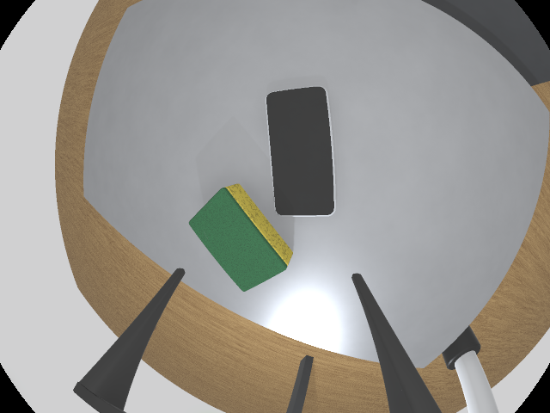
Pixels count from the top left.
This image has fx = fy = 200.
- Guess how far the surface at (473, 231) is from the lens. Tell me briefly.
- Close to 17.0 cm.
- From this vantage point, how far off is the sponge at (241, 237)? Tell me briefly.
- Around 21.6 cm.
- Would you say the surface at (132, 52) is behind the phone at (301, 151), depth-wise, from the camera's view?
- Yes.
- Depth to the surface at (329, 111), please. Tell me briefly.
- About 19.0 cm.
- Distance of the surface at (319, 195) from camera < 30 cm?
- Yes.
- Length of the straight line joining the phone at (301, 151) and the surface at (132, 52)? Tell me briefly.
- Best guess: 43.0 cm.
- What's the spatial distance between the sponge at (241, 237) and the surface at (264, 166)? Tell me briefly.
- ~8.8 cm
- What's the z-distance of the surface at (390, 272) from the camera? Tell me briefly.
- It's about 21.7 cm away.
